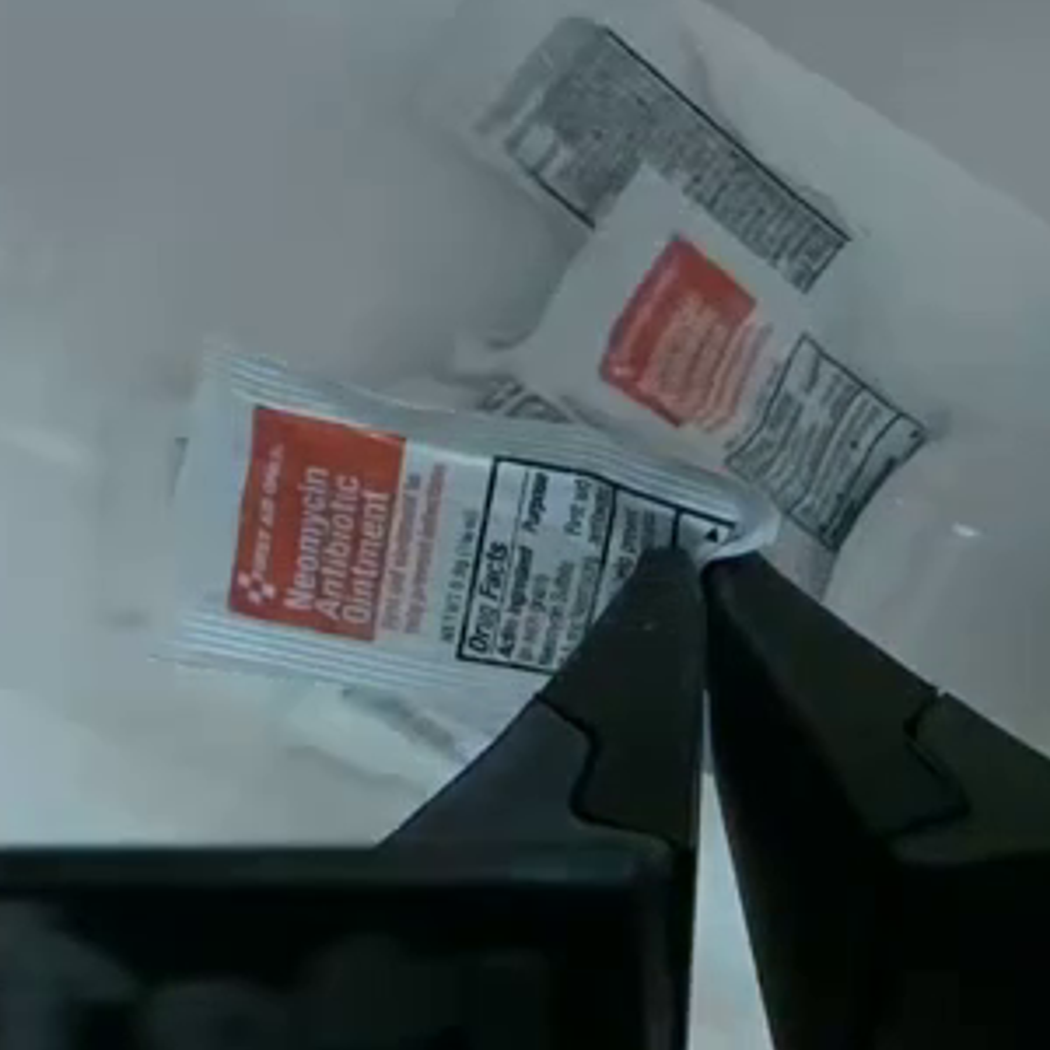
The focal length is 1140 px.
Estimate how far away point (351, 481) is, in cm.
14.2
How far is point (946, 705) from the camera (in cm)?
7.3
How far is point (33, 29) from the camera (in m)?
0.15
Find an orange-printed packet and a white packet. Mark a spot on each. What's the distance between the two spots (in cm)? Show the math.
Orange-printed packet: at (407, 544), depth ≈ 14.3 cm
White packet: at (680, 351), depth ≈ 15.5 cm
Difference across the image ≈ 4.3 cm
Depth difference = 15.5 − 14.3 = 1.2 cm
Total distance = √(difference across the image² + depth difference²) = √(4.3² + 1.2²) = 4.5 cm
